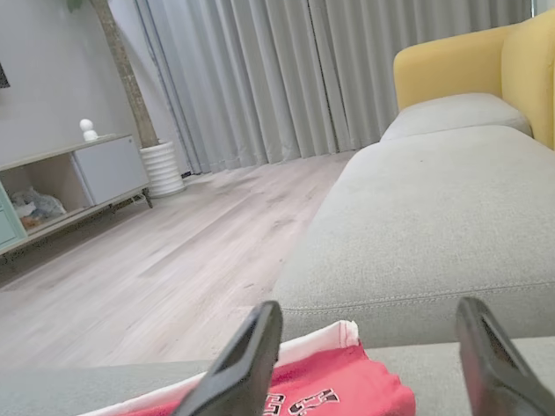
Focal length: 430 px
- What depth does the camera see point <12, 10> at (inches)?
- 111.5 in
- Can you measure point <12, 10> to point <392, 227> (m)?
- 2.934 m
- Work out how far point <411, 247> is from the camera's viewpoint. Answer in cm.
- 54.6 cm
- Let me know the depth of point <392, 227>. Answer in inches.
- 24.3 in
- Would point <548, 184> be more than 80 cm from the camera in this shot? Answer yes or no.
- No
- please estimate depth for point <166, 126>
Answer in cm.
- 390.3 cm
